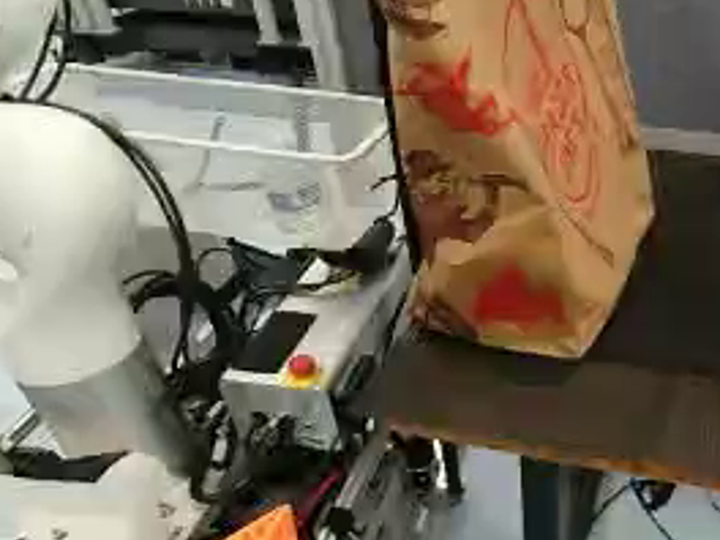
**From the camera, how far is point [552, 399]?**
around 0.510 metres

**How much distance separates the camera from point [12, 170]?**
around 0.539 metres

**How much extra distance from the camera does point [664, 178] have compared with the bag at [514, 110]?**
around 0.369 metres

